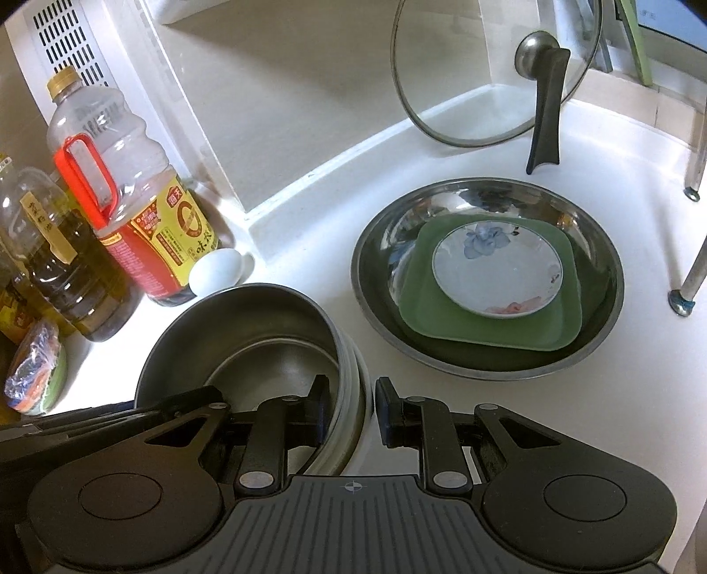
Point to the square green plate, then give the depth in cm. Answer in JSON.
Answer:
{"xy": [553, 327], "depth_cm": 19.5}

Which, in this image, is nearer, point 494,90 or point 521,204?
point 521,204

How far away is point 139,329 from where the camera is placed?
0.347 meters

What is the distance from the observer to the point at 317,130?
30.5 cm

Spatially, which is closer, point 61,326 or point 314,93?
point 314,93

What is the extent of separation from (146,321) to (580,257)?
45.4 cm

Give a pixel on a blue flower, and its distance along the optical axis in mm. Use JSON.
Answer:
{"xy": [484, 241], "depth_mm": 258}

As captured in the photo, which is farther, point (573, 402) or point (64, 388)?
point (64, 388)

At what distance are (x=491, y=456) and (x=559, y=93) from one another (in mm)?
372

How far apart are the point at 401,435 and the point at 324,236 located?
11.01 inches

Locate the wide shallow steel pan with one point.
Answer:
[486, 367]

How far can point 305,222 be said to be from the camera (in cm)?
34.1

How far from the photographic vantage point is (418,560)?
1.52 inches

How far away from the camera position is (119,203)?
0.249 m

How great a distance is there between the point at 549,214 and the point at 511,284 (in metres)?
0.089

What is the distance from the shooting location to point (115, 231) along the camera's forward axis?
0.256 m

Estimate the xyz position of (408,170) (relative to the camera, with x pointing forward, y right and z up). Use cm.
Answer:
(38.7, 7.8, 17.5)

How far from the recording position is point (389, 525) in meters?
0.047

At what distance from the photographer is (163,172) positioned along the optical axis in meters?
0.277

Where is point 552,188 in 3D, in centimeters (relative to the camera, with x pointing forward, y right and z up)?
(30.5, 23.1, 13.8)
